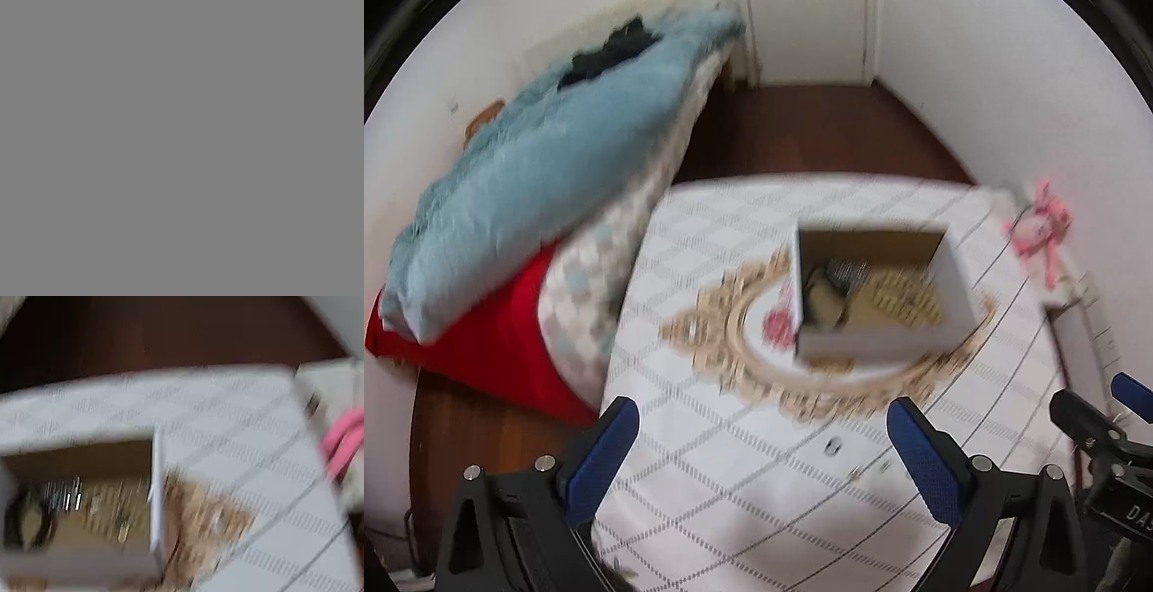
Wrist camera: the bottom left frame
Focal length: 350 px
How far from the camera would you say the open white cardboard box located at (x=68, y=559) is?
Relative to the camera, the open white cardboard box located at (x=68, y=559) sits at a depth of 261 millimeters.
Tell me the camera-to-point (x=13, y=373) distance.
In camera coordinates, point (x=13, y=373) has a depth of 1312 millimeters.
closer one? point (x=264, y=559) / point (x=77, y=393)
Of point (x=264, y=559) and point (x=77, y=393), the shallower in depth is point (x=264, y=559).
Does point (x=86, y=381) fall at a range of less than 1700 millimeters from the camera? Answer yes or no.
Yes.
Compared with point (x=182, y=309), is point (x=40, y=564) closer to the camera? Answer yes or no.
Yes.
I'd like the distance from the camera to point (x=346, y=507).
Seen from the camera, point (x=346, y=507) lies at a depth of 642 millimeters.
